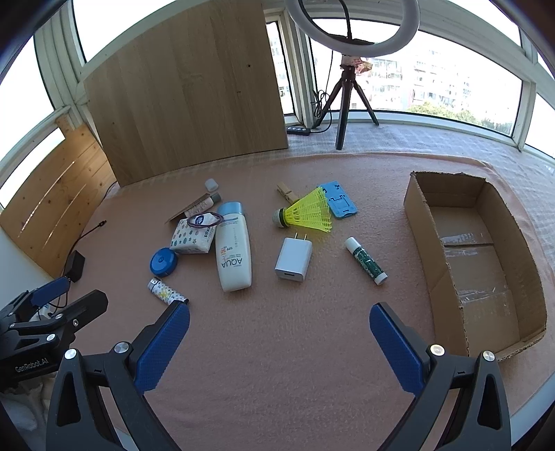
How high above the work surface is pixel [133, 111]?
7.8 inches
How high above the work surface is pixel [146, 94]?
8.8 inches
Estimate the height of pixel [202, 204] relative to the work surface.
0.6 inches
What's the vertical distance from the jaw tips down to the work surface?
4.2 inches
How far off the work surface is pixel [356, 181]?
0.0 inches
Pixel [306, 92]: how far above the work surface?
4.0 inches
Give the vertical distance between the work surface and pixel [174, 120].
5.0 inches
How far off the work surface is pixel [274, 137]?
1.1 inches
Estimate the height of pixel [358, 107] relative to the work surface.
1.3 inches
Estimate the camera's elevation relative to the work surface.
9.0 inches
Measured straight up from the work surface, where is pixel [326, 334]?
0.0 inches
